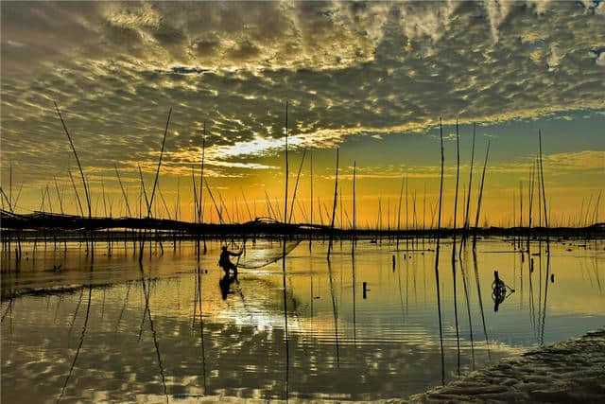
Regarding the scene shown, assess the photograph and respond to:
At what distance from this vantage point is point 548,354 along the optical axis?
421 inches

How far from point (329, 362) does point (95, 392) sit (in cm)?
445

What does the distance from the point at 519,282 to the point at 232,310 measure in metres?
17.6

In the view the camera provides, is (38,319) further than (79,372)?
Yes

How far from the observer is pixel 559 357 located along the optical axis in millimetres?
10367

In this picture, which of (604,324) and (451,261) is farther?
(451,261)

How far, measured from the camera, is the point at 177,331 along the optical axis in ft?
43.9

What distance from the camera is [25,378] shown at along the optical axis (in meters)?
8.91

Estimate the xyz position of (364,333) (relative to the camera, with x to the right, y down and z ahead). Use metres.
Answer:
(1.66, 3.53, 13.13)

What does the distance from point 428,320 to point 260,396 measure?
8.67 meters

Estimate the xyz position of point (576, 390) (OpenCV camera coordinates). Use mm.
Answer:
(4442, 3053, 7938)

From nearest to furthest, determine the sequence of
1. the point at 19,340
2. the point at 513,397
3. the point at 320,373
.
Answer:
the point at 513,397 → the point at 320,373 → the point at 19,340

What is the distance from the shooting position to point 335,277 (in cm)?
2939

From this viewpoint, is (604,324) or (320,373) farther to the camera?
(604,324)

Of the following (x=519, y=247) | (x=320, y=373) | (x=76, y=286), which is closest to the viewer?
(x=320, y=373)

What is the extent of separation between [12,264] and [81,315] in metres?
28.5

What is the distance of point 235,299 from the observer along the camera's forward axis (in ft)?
66.3

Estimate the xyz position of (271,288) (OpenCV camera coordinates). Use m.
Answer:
(-1.55, 4.34, 24.69)

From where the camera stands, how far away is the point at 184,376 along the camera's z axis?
9.20 m

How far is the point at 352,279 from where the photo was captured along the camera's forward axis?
28.1 m

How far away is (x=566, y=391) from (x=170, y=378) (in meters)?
6.80

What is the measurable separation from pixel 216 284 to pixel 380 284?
8642 mm

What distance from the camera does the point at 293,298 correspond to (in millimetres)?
20422
